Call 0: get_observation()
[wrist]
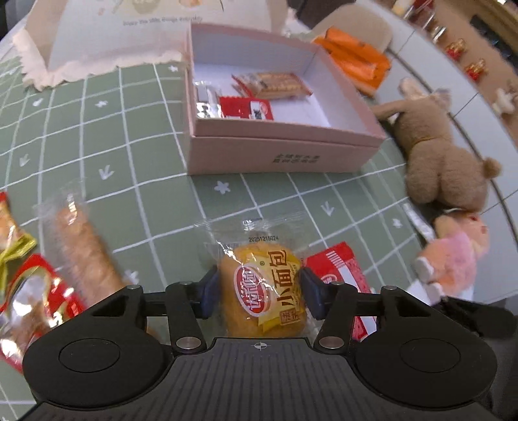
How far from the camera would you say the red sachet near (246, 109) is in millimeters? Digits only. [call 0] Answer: 247
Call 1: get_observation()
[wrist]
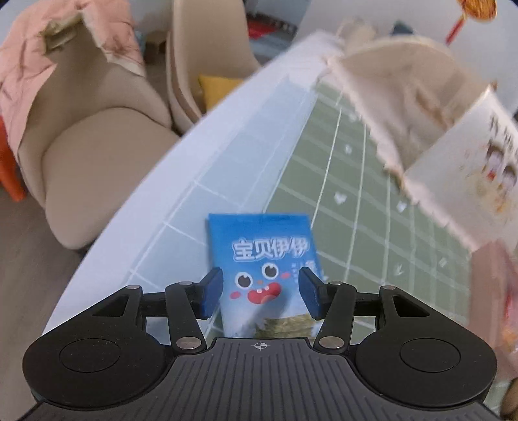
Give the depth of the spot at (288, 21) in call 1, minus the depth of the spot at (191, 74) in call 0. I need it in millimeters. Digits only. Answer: 2650
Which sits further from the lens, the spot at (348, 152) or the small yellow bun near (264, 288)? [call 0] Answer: spot at (348, 152)
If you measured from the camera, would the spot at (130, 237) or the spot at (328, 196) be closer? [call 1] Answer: spot at (130, 237)
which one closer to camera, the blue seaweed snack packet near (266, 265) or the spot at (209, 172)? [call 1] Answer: blue seaweed snack packet near (266, 265)
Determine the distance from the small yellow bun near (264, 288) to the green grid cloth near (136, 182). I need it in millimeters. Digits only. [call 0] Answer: 141
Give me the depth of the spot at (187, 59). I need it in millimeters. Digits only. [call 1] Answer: 629
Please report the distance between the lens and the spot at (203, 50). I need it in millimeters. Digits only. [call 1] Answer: 664
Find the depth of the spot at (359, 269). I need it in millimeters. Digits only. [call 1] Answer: 221
